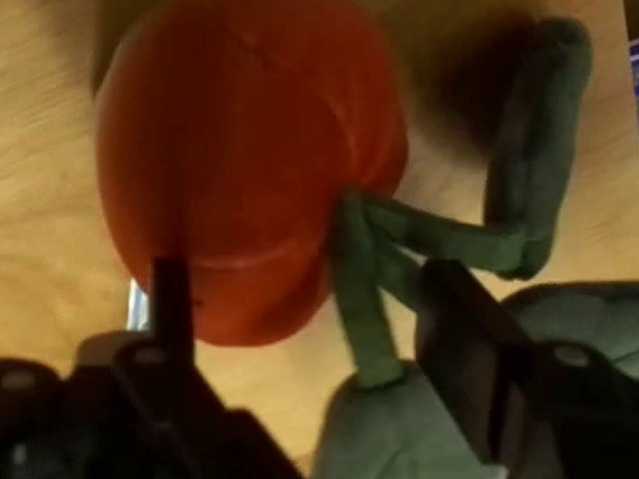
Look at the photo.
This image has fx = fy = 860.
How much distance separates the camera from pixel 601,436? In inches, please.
That's 4.2 in.
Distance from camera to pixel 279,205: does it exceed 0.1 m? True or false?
True
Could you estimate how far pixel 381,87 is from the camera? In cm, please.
Roughly 19.2 cm.
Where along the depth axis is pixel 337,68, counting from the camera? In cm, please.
Maybe 18.2 cm.
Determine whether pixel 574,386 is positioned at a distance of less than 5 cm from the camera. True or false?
False
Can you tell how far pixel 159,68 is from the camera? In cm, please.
About 17.5 cm from the camera.
